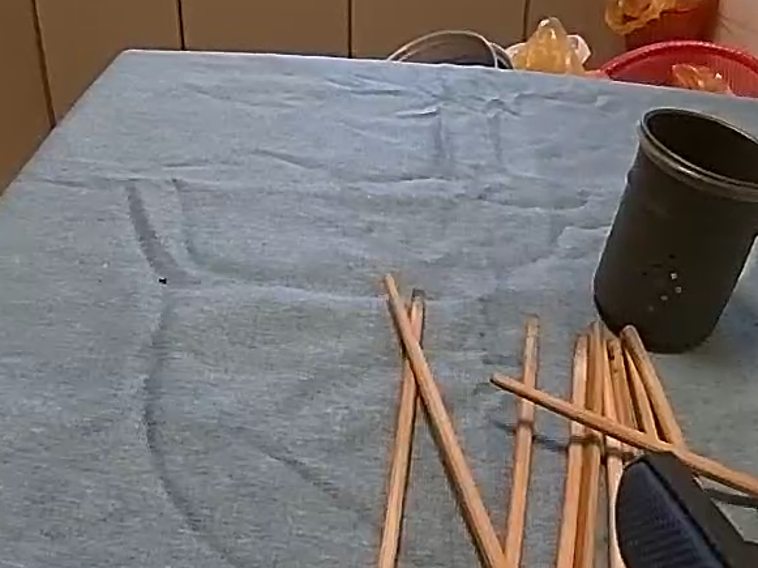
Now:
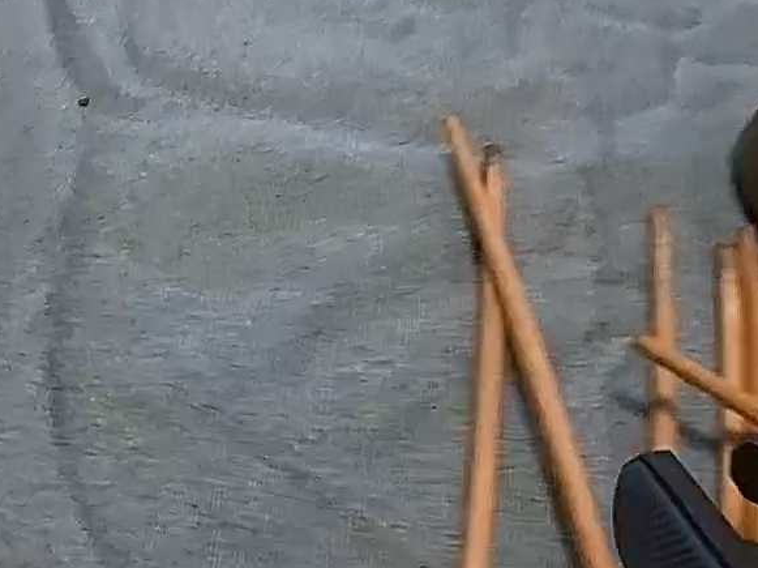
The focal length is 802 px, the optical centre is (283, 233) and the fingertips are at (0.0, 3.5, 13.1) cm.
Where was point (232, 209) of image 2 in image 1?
[254, 333]
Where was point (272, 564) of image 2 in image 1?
[274, 506]
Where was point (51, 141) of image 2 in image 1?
[144, 301]
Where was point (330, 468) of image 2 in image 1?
[310, 459]
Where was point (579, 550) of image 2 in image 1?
[464, 501]
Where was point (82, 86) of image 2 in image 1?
[161, 272]
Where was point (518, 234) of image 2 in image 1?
[431, 339]
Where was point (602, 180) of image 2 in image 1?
[494, 306]
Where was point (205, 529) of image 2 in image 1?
[235, 487]
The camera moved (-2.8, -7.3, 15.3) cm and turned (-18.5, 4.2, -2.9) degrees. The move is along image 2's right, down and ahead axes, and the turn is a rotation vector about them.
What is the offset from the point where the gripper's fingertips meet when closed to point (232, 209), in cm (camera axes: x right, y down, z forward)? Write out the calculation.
Same point in image 1: (254, 333)
Lens distortion: small
With the camera's turn undone = (254, 333) rotated by (18.5, -4.2, 2.9) degrees = (195, 68)
Parallax in y = 68 - 209 = -141 px
Pixels from centre = 68 - 233 = -165 px
Depth = (focal length * move down - pixels from centre * move ahead) / parallax = (802 * (-7.3) - (-165) * 15.3) / (-141) = (-5854.6 - (-2524.5)) / (-141) = -3330.1 / (-141) = 23.6 cm
Right of the camera = (x - centre x) * depth / focal length = (232 - 283) * 23.6 / 802 = -1.5 cm
Down from the camera = (y - centre y) * depth / focal length = (209 - 233) * 23.6 / 802 = -0.7 cm
From the fingertips = (right, down, depth) - fingertips = (-1.5, -0.7, 23.6) - (0.0, 3.5, 13.1) = (-1.5, -4.2, 10.5) cm
If I closed now, would that point be between the fingertips? no
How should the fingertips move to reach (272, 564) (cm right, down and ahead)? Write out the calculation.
Same point in image 1: (274, 506)
Lens distortion: large, but it mostly cancels out here
With the camera's turn undone = (274, 506) rotated by (18.5, -4.2, 2.9) degrees = (210, 235)
Parallax in y = 235 - 564 = -329 px
Pixels from centre = 235 - 233 = 2 px
Depth = (focal length * move down - pixels from centre * move ahead) / parallax = (802 * (-7.3) - 2 * 15.3) / (-329) = (-5854.6 - 30.6) / (-329) = -5885.2 / (-329) = 17.9 cm
Right of the camera: about -0.3 cm
Down from the camera: about 7.8 cm
From the fingertips = (right, down, depth) - fingertips = (-0.3, 7.8, 17.9) - (0.0, 3.5, 13.1) = (-0.3, 4.3, 4.8) cm
If I closed now, would that point be between the fingertips? no
